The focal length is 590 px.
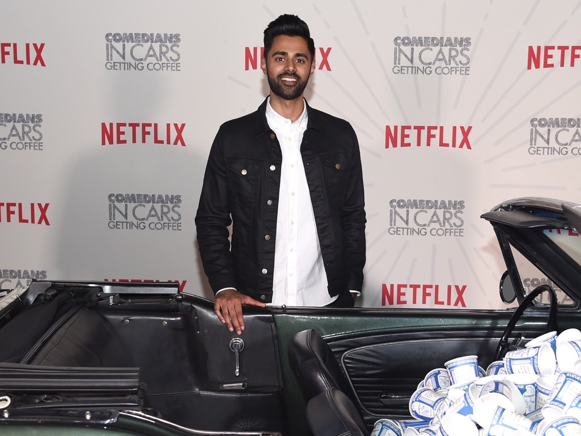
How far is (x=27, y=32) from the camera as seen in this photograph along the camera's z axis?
3692mm

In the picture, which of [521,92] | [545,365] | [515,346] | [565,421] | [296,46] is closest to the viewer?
[565,421]

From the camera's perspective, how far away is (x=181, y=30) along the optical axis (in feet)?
12.0

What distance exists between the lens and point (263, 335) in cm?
203

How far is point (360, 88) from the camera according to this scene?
364 cm

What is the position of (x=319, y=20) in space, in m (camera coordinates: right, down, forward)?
(0.17, -1.20, 3.60)

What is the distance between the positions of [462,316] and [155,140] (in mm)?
2386

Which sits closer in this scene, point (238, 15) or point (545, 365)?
point (545, 365)

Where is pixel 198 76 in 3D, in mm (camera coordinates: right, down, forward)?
(-568, -874, 3673)

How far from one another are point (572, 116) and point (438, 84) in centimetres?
83

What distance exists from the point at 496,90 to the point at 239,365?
2.49m

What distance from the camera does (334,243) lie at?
2.52 m

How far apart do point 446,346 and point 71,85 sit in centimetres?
286

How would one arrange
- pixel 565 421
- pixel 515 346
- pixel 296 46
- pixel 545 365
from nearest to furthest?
pixel 565 421 → pixel 545 365 → pixel 515 346 → pixel 296 46

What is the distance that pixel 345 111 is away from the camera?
144 inches

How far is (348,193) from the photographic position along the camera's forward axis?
2614 millimetres

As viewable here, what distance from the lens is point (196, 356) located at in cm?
199

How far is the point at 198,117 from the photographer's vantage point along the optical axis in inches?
146

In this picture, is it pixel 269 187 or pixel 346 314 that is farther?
pixel 269 187

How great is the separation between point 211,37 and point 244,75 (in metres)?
0.31

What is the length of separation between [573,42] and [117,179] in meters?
2.92

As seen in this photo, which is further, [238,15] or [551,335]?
[238,15]

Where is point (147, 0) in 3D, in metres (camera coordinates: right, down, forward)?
(-0.87, -1.33, 3.64)
